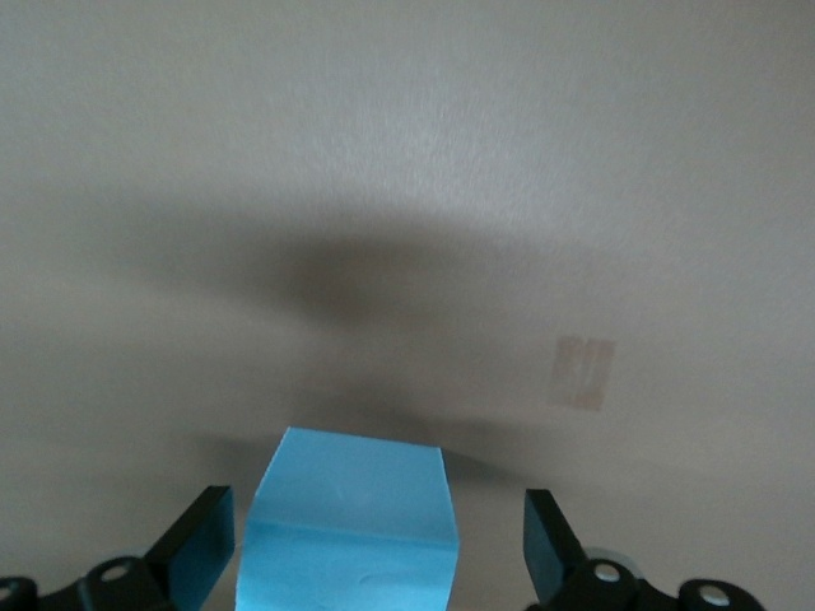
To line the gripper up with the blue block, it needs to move 0.7 cm to the left.
